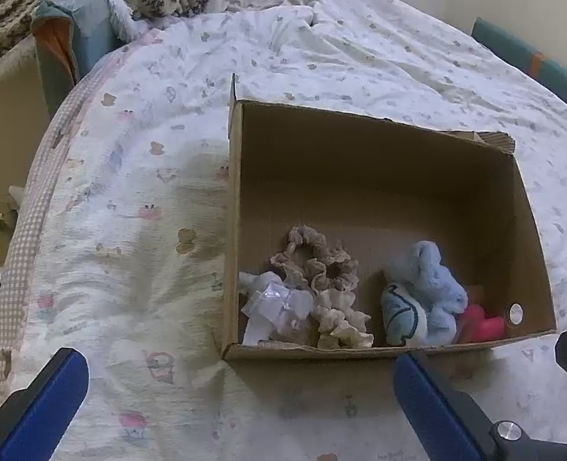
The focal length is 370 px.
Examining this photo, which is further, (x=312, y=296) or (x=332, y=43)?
(x=332, y=43)

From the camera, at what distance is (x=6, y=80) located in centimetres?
54.4

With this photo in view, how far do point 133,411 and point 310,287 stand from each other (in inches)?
7.18

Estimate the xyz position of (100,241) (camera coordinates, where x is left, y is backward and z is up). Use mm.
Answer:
(169, -310, -9)

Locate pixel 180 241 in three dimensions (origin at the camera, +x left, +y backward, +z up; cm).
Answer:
(9.9, -34.3, -1.0)

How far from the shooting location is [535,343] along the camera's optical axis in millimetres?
338

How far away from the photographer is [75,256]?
0.292 m

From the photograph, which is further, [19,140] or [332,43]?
[332,43]

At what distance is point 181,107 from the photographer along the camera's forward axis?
0.520 m

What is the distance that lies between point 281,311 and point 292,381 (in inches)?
2.21

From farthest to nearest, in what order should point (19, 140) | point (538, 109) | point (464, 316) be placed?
point (538, 109), point (19, 140), point (464, 316)

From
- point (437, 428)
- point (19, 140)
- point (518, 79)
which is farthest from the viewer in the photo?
point (518, 79)

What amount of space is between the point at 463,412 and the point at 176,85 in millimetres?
565

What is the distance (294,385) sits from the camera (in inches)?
10.41

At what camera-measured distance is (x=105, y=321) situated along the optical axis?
26.6cm

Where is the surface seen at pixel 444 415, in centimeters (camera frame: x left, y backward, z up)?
(-4.1, -7.6, -4.5)

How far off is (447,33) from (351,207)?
1168mm

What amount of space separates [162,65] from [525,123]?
35.65 inches

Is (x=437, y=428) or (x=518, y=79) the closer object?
(x=437, y=428)

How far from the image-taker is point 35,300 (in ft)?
0.890

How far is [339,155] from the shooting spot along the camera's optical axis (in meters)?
0.332

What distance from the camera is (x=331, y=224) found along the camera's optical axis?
1.180 feet

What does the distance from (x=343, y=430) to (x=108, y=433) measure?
0.576 feet
